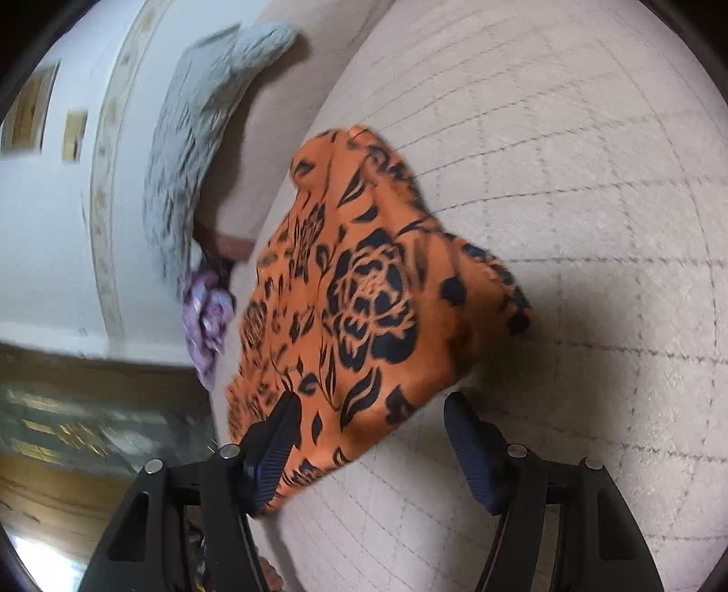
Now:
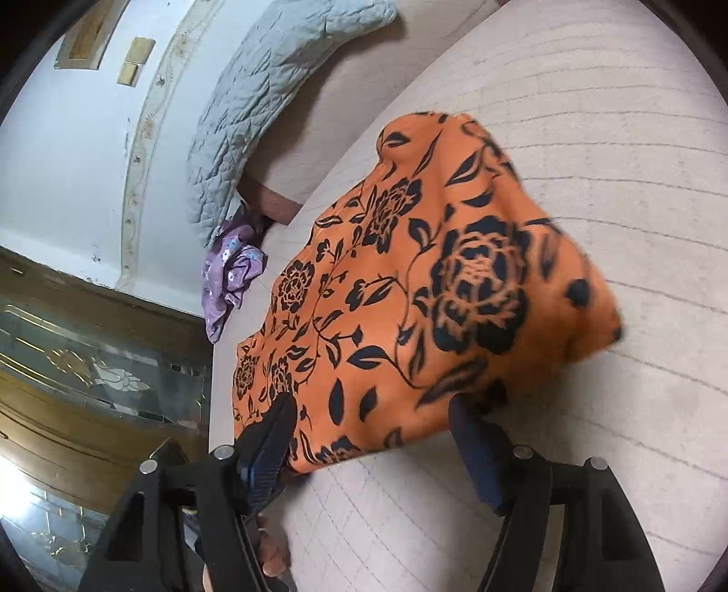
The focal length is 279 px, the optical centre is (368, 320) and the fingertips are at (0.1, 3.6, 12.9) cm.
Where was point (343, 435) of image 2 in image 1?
[304, 458]
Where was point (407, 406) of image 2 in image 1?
[337, 427]
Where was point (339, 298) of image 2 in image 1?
[285, 332]
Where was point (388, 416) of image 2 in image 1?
[330, 437]
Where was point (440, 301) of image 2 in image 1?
[339, 320]
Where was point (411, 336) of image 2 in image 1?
[325, 358]
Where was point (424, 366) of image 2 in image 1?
[335, 387]
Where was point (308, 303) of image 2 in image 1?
[266, 341]
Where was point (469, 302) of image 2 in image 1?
[367, 317]
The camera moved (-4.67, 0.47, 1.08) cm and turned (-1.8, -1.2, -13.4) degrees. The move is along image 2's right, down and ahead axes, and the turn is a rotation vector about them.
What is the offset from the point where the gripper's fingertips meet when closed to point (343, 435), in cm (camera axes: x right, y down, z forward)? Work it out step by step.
In image 1: (304, 458)
Lens distortion: too large to triangulate
Estimated depth ≈ 17.5 cm
Right of the camera ≈ -1.7 cm
Down from the camera ≈ 7.7 cm
From the fingertips = (right, down, depth) − fingertips = (-1.7, 7.7, 17.5) − (0.1, 3.6, 12.9) = (-1.8, 4.1, 4.6) cm
Between the fingers? no
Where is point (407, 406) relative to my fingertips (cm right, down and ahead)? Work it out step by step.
In image 1: (337, 427)
Lens distortion: small
With the camera's turn undone = (337, 427) rotated by (1.8, 1.2, 13.4) degrees = (321, 408)
Disparity in x = 321 − 407 = -86 px
Pixels from centre = 321 − 368 = -47 px
Depth = (focal length × move right − pixels from centre × move ahead) ÷ disparity = (279 × (-4.67) − (-47) × 1.08) ÷ (-86) = (-1302.93 − (-50.76)) ÷ (-86) = -1252.17 ÷ (-86) = 14.6 cm
Right of the camera ≈ 2.1 cm
Down from the camera ≈ 4.7 cm
From the fingertips = (right, down, depth) − fingertips = (2.1, 4.7, 14.6) − (0.1, 3.6, 12.9) = (2.0, 1.1, 1.7) cm
Between the fingers? maybe
